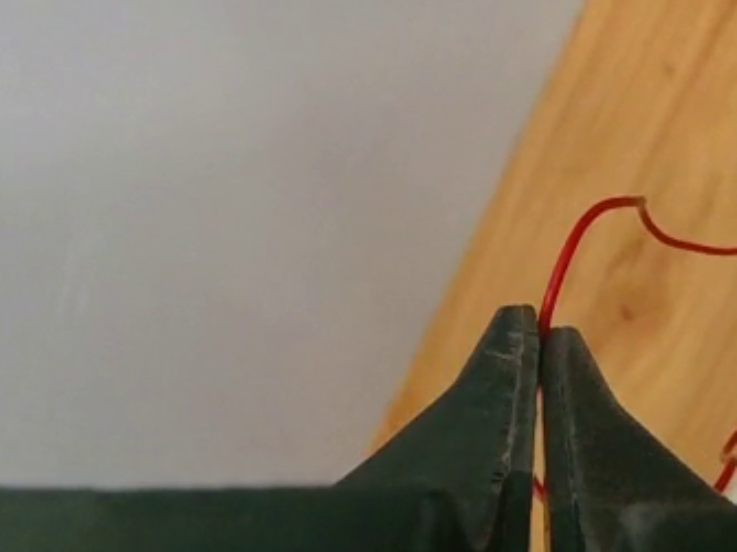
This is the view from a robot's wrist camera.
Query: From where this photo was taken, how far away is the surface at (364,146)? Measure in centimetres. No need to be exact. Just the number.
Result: 58
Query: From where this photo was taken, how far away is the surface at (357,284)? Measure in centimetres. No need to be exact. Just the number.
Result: 63
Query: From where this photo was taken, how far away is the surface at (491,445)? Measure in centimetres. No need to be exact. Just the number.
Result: 9
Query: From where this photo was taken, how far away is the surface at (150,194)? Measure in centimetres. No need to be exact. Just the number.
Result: 54
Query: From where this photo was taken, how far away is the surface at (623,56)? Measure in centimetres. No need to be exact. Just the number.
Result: 56
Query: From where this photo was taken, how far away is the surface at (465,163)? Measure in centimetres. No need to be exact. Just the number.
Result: 62
